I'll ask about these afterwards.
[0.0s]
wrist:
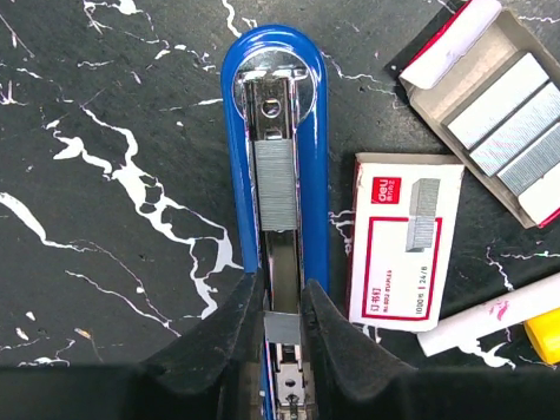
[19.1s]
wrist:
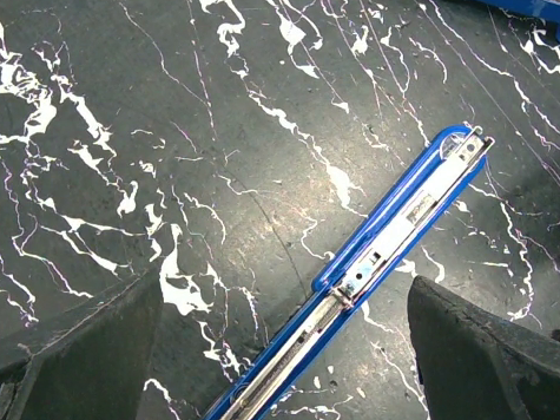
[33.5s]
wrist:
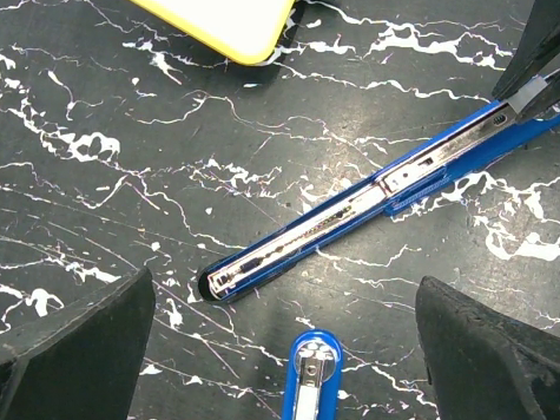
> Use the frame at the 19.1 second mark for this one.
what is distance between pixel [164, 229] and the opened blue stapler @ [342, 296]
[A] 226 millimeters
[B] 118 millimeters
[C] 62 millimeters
B
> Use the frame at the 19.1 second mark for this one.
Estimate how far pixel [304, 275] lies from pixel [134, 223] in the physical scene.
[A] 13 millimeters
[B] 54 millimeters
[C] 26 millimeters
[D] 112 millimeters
D
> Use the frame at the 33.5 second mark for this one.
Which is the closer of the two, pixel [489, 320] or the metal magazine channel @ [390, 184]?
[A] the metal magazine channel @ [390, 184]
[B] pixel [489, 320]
B
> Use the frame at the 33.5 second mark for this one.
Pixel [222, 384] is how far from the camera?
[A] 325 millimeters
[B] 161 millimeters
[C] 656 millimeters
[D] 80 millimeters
A
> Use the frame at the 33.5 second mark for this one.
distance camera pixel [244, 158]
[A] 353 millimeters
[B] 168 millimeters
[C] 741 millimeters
A
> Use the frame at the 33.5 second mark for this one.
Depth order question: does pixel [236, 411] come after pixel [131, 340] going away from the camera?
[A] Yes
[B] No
A
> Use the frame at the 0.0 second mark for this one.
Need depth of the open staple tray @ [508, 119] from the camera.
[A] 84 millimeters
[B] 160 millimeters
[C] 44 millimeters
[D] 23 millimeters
B
